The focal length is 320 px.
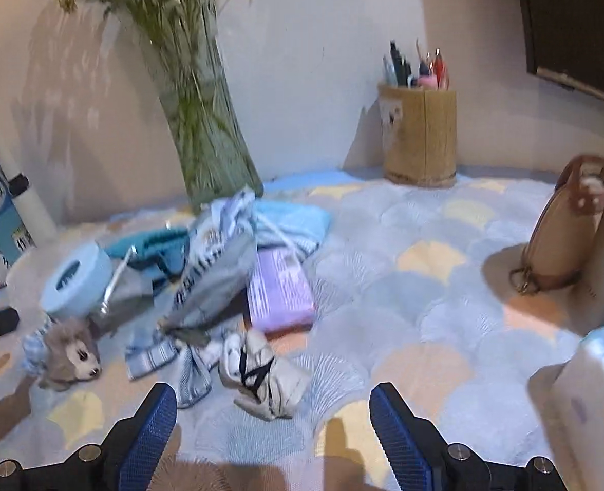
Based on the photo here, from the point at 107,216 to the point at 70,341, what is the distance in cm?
34.9

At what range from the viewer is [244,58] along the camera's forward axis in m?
0.341

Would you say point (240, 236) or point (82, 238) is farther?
point (82, 238)

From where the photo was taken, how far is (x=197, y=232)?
0.646 feet

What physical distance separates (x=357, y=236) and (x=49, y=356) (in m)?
0.261

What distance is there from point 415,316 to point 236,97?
13.06 inches

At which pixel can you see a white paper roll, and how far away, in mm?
(75, 277), 183 mm

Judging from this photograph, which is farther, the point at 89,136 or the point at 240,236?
the point at 89,136

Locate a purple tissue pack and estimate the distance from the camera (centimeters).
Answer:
[279, 290], 19.9 centimeters

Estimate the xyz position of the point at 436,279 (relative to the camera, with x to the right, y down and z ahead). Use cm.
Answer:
(9.9, 2.2, 21.7)

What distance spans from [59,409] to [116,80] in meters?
0.403

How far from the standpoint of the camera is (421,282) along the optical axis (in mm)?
217

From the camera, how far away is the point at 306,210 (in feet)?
0.916

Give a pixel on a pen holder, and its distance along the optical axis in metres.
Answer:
(418,133), 0.309 metres

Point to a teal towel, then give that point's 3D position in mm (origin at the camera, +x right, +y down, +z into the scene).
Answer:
(154, 251), at (-122, 2, 245)

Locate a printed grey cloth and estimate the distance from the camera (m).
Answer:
(211, 275), 0.174 m

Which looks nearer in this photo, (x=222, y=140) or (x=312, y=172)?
(x=222, y=140)

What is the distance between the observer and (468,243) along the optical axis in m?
0.245

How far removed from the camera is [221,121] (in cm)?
33.7

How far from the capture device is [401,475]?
72mm

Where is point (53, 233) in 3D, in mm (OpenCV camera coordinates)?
(-399, -40, 402)

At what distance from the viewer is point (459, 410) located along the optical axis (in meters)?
0.134

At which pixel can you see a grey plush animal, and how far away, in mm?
(72,351), 165 mm
